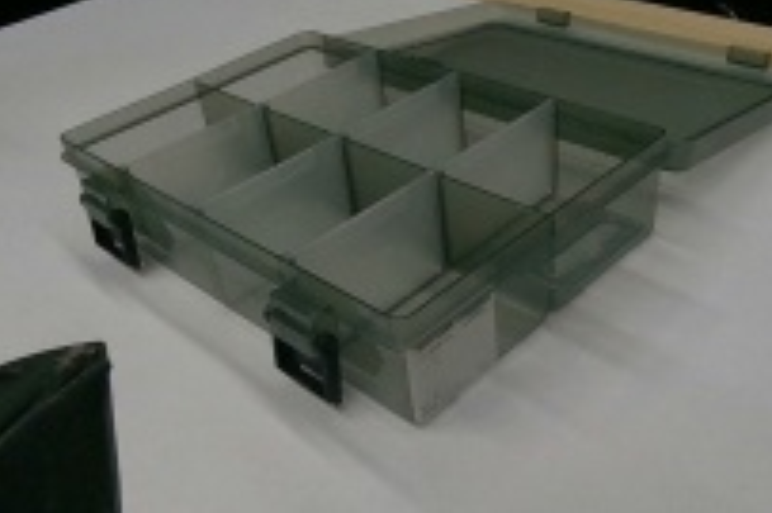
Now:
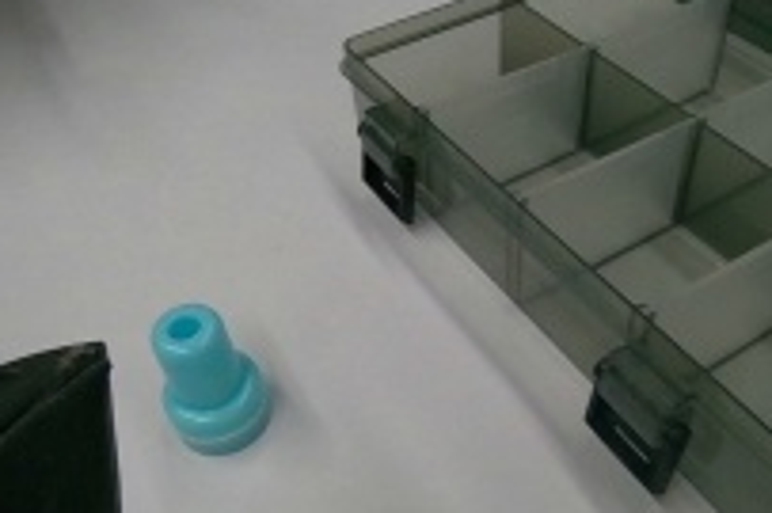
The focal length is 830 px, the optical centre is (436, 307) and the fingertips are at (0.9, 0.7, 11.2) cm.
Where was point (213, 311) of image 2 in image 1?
out of view
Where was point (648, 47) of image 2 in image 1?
[307, 98]
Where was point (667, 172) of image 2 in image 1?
[330, 181]
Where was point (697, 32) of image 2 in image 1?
[354, 86]
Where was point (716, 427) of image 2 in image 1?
[348, 327]
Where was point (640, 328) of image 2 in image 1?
[290, 274]
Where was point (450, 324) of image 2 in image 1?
[175, 333]
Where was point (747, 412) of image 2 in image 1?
[356, 301]
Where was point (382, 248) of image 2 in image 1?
[119, 294]
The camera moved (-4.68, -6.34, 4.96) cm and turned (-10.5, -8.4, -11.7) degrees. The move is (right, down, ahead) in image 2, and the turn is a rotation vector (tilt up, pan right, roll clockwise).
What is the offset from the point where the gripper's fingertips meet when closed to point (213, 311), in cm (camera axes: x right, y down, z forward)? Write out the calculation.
In image 1: out of view, so can't triangulate
Estimated depth ≈ 20.3 cm
Right of the camera = (x - centre x) × depth / focal length = (213 - 436) × 20.3 / 830 = -5.5 cm
Down from the camera = (y - centre y) × depth / focal length = (311 - 307) × 20.3 / 830 = 0.1 cm
Offset = (right, down, depth) - fingertips = (-5.5, 0.1, 20.3) - (0.9, 0.7, 11.2) = (-6.4, -0.6, 9.1) cm
Would the fingertips close on that exact spot? no
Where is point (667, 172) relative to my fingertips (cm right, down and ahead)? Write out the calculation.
In image 1: (330, 181)
Lens distortion: small
With the camera's turn undone = (330, 181) rotated by (10.5, 8.4, 11.7) degrees = (494, 14)
Parallax in x = 494 - 667 = -173 px
Pixels from centre = 494 - 436 = 58 px
Depth = (focal length × move right - pixels from centre × move ahead) / parallax = (830 × (-4.68) - 58 × 4.96) / (-173) = (-3884.4 - 287.68) / (-173) = -4172.08 / (-173) = 24.1 cm
Right of the camera = (x - centre x) × depth / focal length = (667 - 436) × 24.1 / 830 = 6.7 cm
Down from the camera = (y - centre y) × depth / focal length = (172 - 307) × 24.1 / 830 = -3.9 cm
Offset = (right, down, depth) - fingertips = (6.7, -3.9, 24.1) - (0.9, 0.7, 11.2) = (5.8, -4.6, 12.9) cm
Would the fingertips close on that exact spot? no
